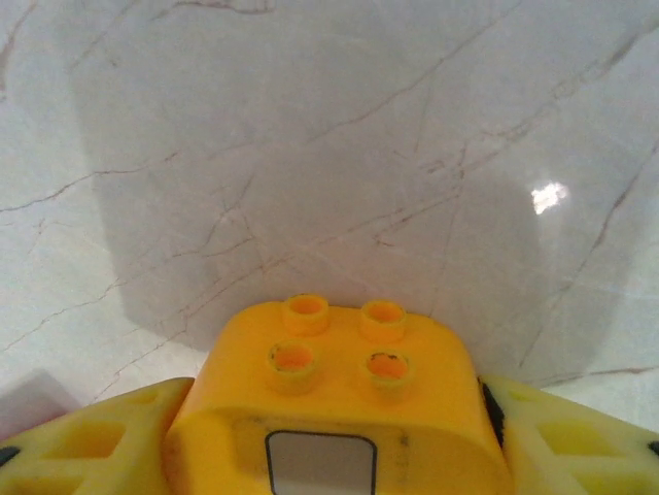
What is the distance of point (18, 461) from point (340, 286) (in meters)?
0.063

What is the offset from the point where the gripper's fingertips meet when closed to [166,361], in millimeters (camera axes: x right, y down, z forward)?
(-44, -5, 15)

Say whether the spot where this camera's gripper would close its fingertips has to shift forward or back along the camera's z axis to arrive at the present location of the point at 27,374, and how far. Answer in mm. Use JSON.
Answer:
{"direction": "forward", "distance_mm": 25}

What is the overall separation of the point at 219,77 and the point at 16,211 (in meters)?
0.060

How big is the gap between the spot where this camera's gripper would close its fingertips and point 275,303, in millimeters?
26

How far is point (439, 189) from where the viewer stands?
0.260 ft

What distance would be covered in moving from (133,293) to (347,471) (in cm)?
6.6

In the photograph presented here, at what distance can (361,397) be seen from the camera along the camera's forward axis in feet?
0.225

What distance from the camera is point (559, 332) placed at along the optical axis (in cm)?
8.9

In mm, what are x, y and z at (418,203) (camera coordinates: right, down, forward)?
(19, -9, 81)

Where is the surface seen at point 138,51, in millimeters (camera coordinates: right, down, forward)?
(-35, -37, 76)

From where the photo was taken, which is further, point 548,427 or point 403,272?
point 403,272

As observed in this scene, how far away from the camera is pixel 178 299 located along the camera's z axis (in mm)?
99

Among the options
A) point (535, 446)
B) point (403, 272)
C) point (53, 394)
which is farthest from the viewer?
point (53, 394)

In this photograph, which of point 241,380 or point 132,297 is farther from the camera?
point 132,297

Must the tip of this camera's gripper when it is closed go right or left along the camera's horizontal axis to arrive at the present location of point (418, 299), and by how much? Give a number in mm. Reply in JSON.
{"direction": "right", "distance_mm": 19}

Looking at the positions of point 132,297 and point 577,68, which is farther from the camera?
point 132,297

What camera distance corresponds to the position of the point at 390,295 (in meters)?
0.091

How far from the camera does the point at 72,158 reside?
87mm

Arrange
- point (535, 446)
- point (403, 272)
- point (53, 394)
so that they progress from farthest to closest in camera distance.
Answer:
1. point (53, 394)
2. point (403, 272)
3. point (535, 446)

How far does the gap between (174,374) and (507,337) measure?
8.5 cm

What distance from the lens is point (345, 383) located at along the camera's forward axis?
71 mm

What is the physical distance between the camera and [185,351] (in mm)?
105

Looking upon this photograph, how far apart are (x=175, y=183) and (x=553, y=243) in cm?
7.9

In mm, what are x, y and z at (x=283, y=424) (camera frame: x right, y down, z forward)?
(-7, 29, 67)

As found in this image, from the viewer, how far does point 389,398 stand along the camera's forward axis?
6.7 cm
